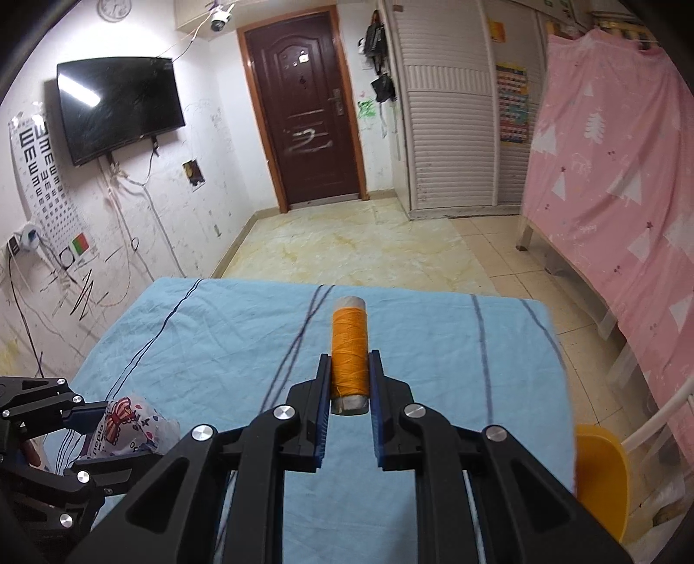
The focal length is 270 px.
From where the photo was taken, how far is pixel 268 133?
2.09m

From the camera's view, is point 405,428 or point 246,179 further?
point 246,179

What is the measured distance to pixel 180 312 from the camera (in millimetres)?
305

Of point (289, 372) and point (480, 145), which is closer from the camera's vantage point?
point (289, 372)

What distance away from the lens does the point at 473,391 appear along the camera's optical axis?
6.99 inches

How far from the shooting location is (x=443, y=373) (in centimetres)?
19.5

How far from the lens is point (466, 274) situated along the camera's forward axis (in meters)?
1.47

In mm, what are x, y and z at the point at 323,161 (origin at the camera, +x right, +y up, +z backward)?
(-238, 1290, -2329)

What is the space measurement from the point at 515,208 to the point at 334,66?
2050 mm

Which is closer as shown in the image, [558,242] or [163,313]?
[163,313]

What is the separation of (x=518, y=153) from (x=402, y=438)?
96.30 inches

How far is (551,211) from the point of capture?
113.2cm

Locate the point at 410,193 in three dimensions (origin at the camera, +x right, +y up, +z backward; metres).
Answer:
(0.479, 0.792, -1.928)

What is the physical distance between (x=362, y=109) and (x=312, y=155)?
0.66 m

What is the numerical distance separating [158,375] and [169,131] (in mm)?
1655

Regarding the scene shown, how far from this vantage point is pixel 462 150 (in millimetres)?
1665

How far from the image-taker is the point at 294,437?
0.07 meters

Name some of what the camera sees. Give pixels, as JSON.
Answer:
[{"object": "orange thread spool", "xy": [348, 347]}, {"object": "yellow bin", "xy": [600, 477]}]
